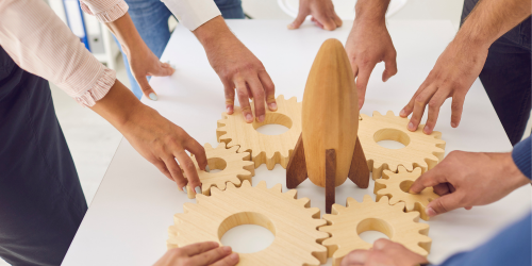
### Planning a pinch grasp on the interlocking wooden gear at (399, 133): how wide is it (centimetres)? Format: JSON
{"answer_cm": 13.5}

### What distance separates the interlocking wooden gear at (399, 133) from the camera (centimetres)? Format: JSON
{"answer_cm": 91.0}

